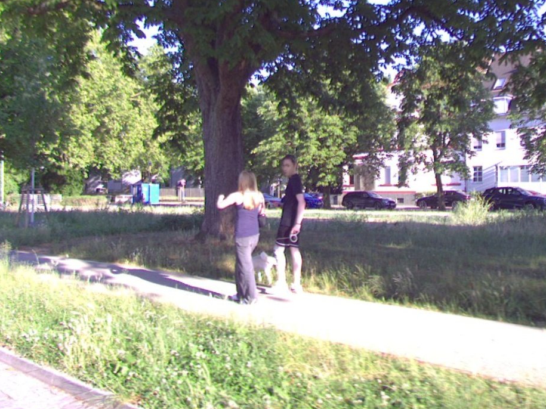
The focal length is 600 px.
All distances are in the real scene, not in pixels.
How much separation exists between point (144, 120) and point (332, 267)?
66396mm

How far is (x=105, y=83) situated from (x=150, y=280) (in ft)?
174

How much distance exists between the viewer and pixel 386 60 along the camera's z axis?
38.2 ft

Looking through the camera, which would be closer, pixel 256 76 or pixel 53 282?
pixel 53 282

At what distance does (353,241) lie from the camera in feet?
44.3

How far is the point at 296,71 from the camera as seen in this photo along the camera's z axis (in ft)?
54.7

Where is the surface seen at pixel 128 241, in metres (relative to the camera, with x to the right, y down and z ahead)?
(-3.64, 0.92, 15.73)

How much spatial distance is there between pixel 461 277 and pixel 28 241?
1304cm

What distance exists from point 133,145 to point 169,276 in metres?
55.4

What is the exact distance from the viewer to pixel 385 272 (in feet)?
28.7

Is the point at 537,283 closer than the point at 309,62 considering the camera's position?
Yes

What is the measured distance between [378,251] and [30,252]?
935 cm

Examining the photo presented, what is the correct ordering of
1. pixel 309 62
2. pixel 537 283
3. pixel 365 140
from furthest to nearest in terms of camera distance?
pixel 365 140
pixel 309 62
pixel 537 283

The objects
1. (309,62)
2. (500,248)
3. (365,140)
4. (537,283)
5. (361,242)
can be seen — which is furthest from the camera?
(365,140)

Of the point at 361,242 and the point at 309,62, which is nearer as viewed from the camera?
the point at 361,242

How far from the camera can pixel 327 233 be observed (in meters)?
15.3

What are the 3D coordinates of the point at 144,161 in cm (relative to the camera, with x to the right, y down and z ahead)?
(-1616, -545, 7757)

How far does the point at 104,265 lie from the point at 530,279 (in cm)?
851

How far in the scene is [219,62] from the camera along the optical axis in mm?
10767

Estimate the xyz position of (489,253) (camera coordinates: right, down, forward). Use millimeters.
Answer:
(3889, 862, 10399)

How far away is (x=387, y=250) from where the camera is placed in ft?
36.6

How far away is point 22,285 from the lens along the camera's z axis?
30.9 ft

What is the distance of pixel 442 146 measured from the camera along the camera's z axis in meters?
39.9
